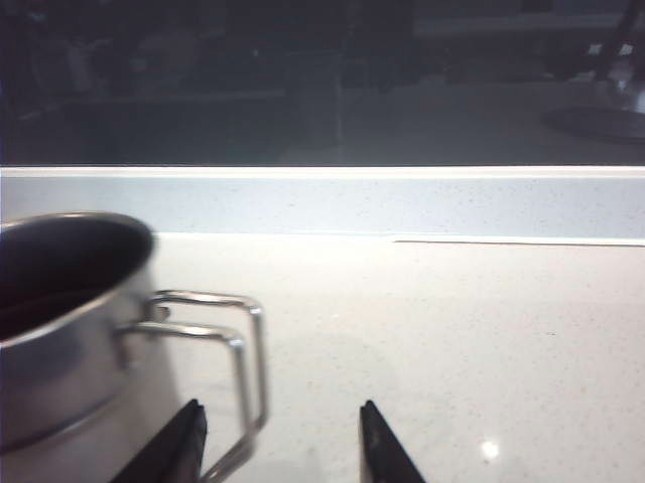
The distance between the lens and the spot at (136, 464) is 7.7 centimeters.
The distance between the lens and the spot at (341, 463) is 18.5 centimeters.
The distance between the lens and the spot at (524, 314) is 26.9 centimeters.
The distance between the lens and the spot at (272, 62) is 33.9 centimeters.
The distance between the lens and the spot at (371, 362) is 23.7 centimeters.
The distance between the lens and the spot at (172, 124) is 36.7 centimeters.
